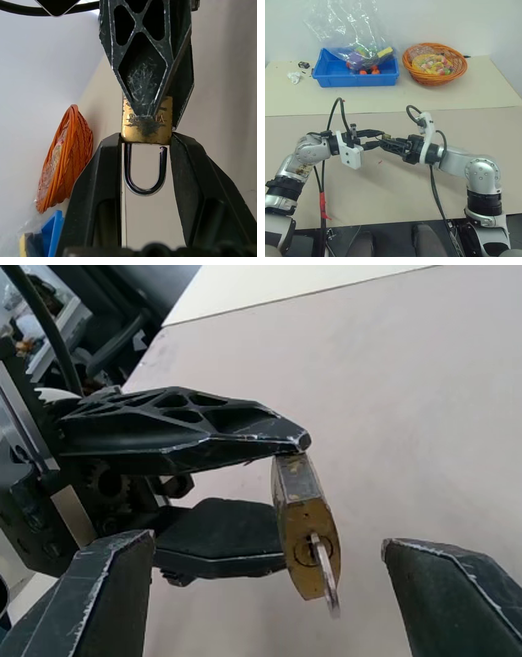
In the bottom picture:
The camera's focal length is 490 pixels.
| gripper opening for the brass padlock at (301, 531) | 1 centimetre |
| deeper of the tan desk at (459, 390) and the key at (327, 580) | the tan desk |
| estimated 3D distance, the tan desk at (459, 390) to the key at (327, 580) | 19 centimetres |
